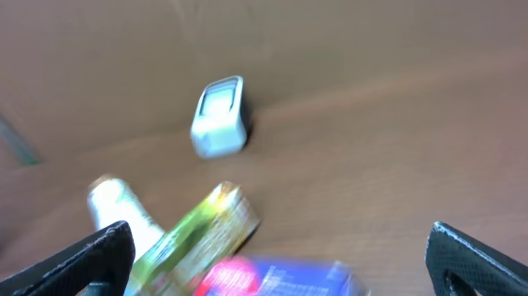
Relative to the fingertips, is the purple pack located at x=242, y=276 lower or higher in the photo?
Lower
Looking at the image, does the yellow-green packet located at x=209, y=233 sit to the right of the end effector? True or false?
False
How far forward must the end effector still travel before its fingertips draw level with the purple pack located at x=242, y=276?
~0.088m
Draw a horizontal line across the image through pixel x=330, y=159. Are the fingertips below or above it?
Below
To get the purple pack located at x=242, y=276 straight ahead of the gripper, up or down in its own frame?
Down
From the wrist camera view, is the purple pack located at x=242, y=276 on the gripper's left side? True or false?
True
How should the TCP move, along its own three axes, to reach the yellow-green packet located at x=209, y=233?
0.070m left, 0.153m down and 0.159m forward
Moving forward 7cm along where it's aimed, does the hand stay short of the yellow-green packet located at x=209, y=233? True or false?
True
